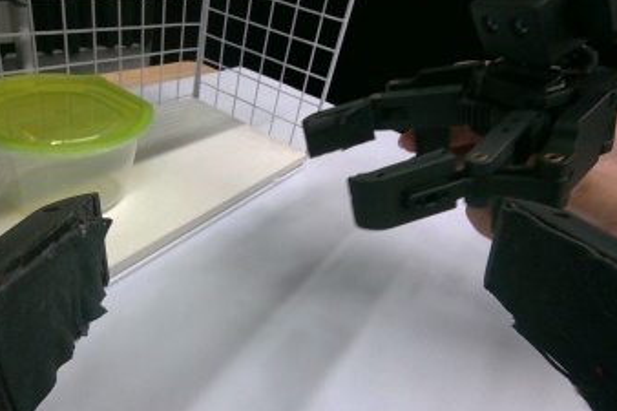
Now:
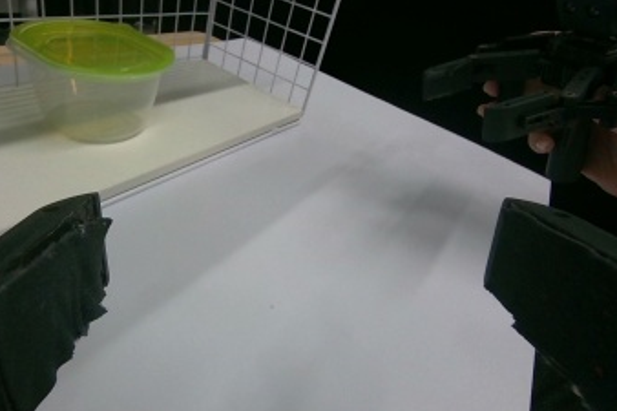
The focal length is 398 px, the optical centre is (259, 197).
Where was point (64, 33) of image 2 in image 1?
[24, 92]
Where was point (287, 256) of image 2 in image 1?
[300, 359]
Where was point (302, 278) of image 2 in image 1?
[320, 391]
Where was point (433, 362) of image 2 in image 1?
out of view
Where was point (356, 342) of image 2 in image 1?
out of view
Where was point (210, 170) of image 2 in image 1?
[203, 241]
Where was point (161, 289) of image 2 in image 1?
out of view
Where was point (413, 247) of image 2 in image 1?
[449, 326]
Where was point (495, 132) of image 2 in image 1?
moved
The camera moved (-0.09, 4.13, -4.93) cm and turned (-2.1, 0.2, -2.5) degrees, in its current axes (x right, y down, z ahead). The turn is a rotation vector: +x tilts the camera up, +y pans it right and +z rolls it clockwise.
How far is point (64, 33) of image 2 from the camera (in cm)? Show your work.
Match in image 1: (24, 92)
Lens distortion: small
With the camera's turn undone = (24, 92) rotated by (2.1, -0.2, 2.5) degrees = (25, 66)
Shift in x = 25 - 64 = -39 px
Pixels from centre = 25 - 259 = -234 px
Depth = (focal length * move right - pixels from centre * move ahead) / shift = (398 * (-0.09) - (-234) * (-4.93)) / (-39) = (-35.82 - 1153.62) / (-39) = -1189.44 / (-39) = 30.5 cm
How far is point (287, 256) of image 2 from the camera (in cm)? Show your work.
Match in image 1: (300, 359)
Lens distortion: small
With the camera's turn undone = (300, 359) rotated by (2.1, -0.2, 2.5) degrees = (291, 344)
Shift in y = 344 - 256 = 88 px
Pixels from centre = 344 - 197 = 147 px
Depth = (focal length * move down - pixels from centre * move ahead) / shift = (398 * 4.13 - 147 * (-4.93)) / 88 = (1643.74 - (-724.71)) / 88 = 2368.45 / 88 = 26.9 cm
